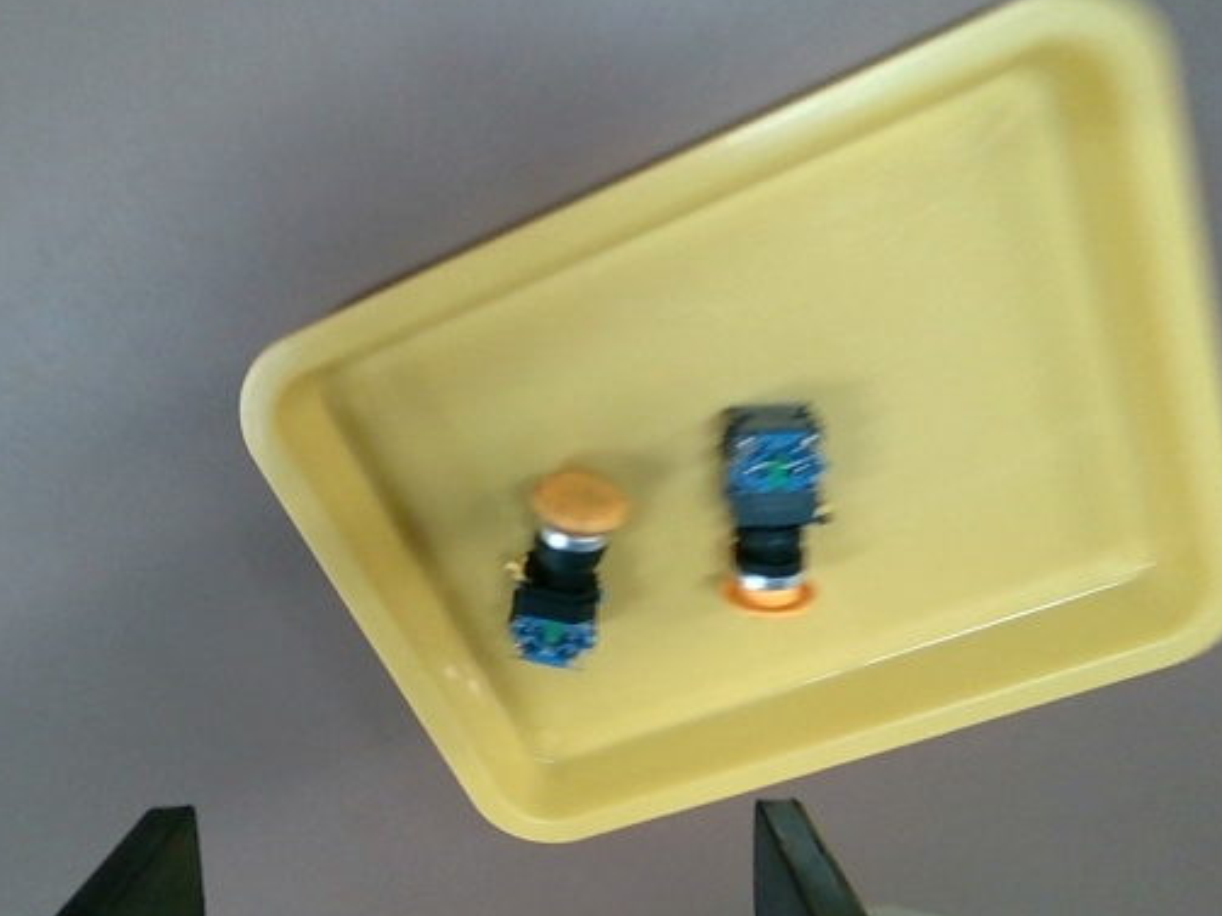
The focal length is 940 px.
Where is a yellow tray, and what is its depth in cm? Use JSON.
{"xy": [948, 249], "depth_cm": 33.7}
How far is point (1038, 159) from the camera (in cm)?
32.2
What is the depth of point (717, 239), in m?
0.341
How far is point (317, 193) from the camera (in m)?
0.342
